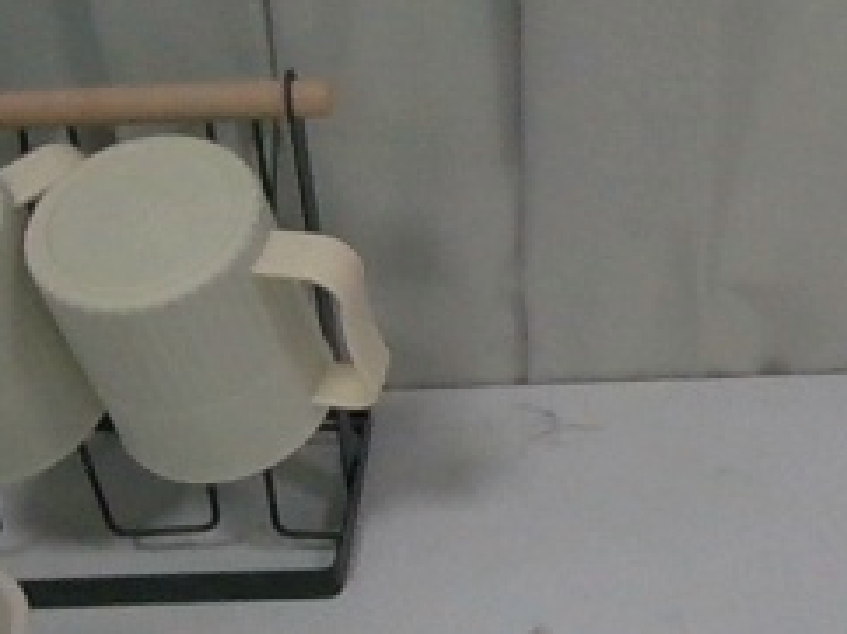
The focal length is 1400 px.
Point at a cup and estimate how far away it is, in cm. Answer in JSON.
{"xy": [176, 285], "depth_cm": 41.7}
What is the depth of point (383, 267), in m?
0.60
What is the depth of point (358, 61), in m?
0.54
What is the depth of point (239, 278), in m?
0.43
